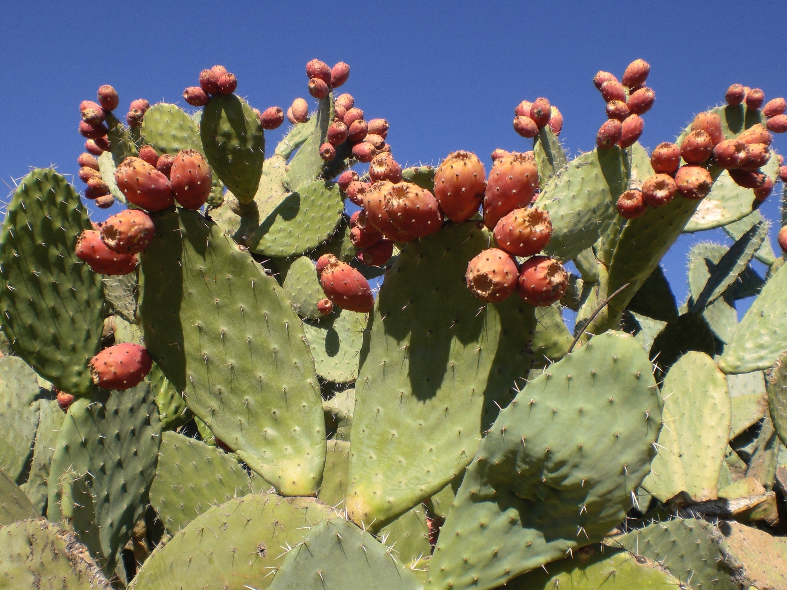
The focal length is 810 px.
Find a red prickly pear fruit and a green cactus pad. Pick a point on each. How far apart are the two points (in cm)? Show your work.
Red prickly pear fruit: pixel (509, 187), depth ≈ 80.3 cm
Green cactus pad: pixel (430, 375), depth ≈ 87.0 cm
Difference across the image ≈ 20.7 cm
Depth difference = 87.0 − 80.3 = 6.7 cm
Straight-line distance = √(difference across the image² + depth difference²) = √(20.7² + 6.7²) = 21.8 cm
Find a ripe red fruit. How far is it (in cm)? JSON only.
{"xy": [102, 255], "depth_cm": 84.5}
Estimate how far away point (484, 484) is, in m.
0.795
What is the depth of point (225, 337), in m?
0.889
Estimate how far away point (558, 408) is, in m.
0.760
